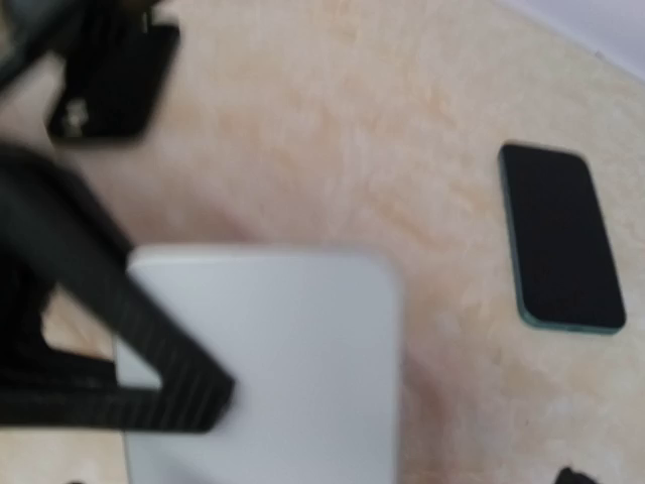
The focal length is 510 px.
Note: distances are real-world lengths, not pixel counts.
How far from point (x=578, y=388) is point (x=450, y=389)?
7.7 cm
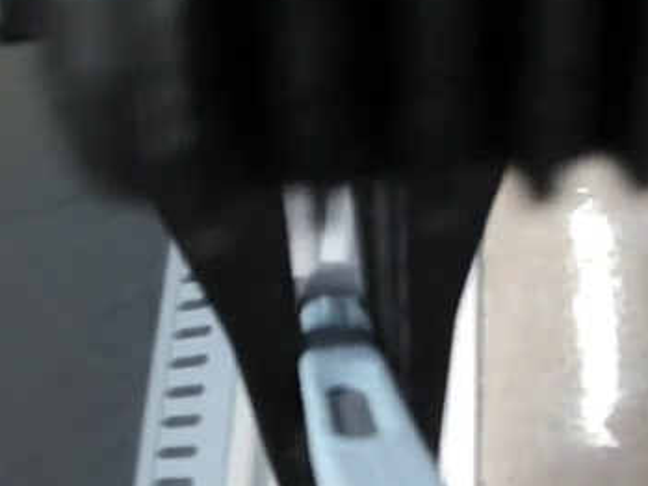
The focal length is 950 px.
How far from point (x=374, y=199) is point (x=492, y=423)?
15.5 cm
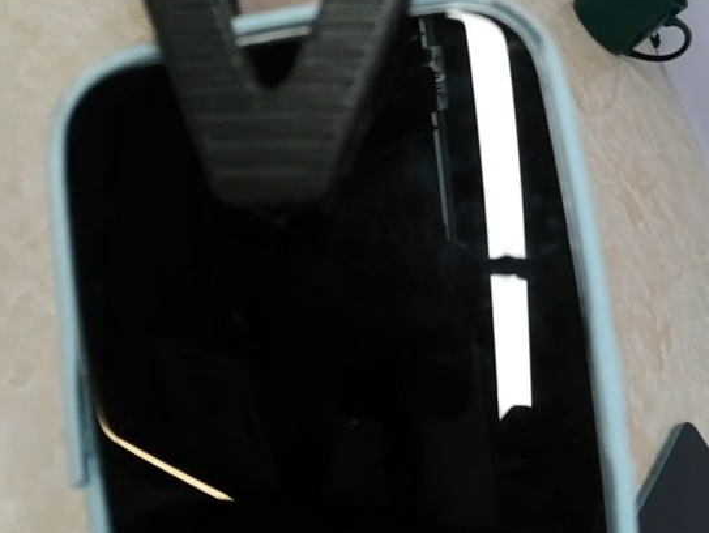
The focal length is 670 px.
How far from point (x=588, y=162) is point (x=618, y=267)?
9.4 cm
